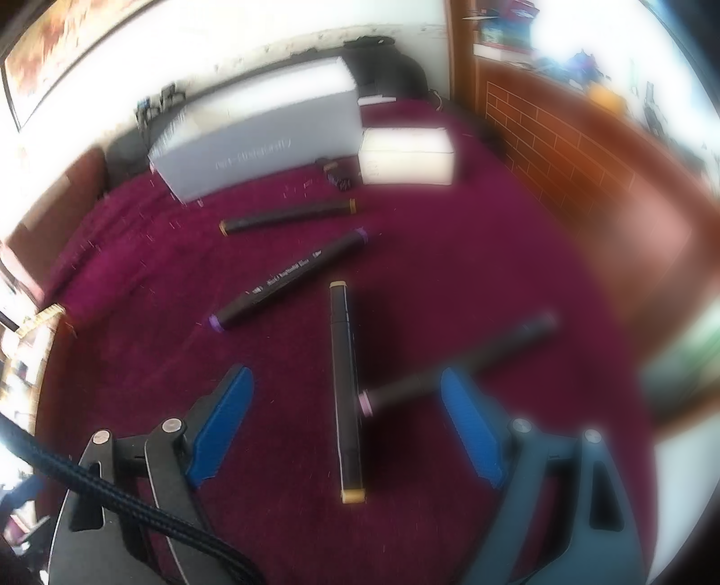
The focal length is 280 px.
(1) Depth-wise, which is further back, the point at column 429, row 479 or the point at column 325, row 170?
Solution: the point at column 325, row 170
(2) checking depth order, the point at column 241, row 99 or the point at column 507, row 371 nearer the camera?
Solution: the point at column 507, row 371
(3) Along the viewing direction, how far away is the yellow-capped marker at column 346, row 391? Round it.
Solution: about 0.15 m
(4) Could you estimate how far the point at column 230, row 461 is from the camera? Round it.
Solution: about 0.15 m
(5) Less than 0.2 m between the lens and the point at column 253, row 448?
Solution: yes
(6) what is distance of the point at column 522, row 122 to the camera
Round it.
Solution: about 0.65 m
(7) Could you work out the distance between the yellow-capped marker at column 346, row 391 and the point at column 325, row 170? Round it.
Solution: about 0.25 m
